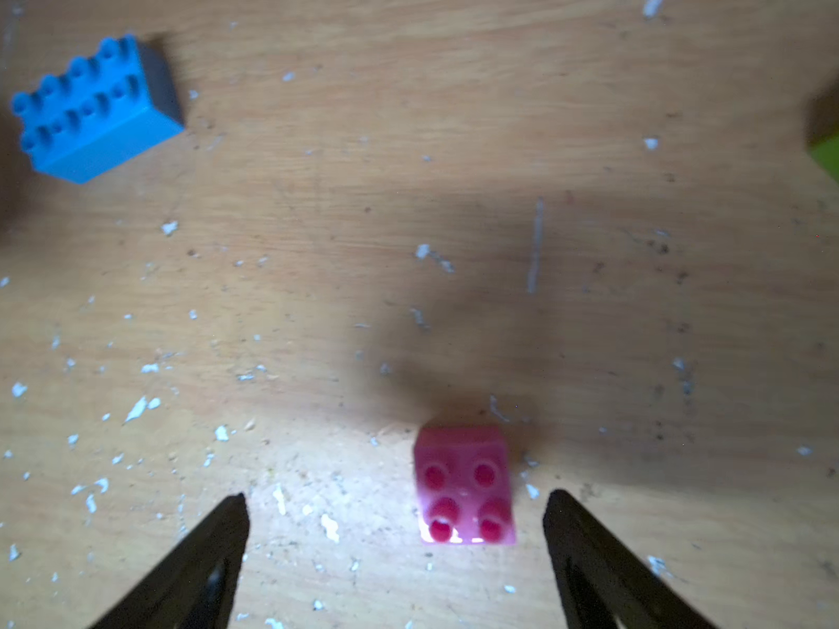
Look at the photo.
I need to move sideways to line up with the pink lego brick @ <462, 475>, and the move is 2.5 centimetres to the right.
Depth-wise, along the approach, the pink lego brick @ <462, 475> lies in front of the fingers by 1.9 centimetres.
